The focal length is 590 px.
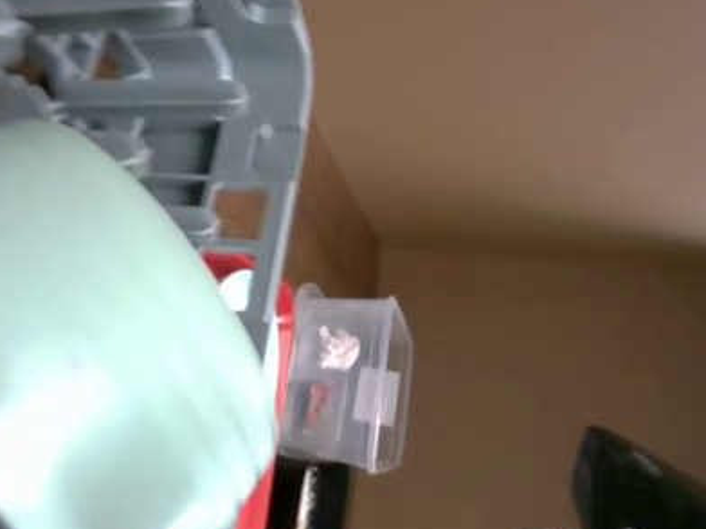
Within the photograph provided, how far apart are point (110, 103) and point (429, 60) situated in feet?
1.090

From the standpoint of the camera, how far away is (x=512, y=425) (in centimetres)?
106.0

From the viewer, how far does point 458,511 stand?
1.054 meters

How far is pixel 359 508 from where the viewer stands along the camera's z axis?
110.3 cm

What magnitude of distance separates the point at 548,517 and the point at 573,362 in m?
0.263

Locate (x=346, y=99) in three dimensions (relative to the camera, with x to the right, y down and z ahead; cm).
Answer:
(-0.7, -16.5, 58.2)

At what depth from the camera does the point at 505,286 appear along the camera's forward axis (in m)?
1.112

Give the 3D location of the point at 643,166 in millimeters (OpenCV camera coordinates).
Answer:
(317, -108, 661)

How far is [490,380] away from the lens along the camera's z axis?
108.6 centimetres

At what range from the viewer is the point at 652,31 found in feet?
1.403

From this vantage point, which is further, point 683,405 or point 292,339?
point 683,405

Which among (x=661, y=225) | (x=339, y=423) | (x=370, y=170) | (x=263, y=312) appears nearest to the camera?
(x=263, y=312)

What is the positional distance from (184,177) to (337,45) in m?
0.271

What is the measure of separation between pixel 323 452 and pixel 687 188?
1.688ft

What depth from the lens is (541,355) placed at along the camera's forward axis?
1.072 meters

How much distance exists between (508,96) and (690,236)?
503 millimetres

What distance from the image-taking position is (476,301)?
1121mm

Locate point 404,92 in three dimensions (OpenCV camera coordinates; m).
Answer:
(0.048, -0.164, 0.557)

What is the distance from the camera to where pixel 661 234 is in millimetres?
890

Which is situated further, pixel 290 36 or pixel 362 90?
pixel 362 90

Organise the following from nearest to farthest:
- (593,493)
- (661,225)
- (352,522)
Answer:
(593,493)
(661,225)
(352,522)

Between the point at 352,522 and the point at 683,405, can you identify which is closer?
the point at 683,405

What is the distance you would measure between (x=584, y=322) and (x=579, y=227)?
23.9 cm
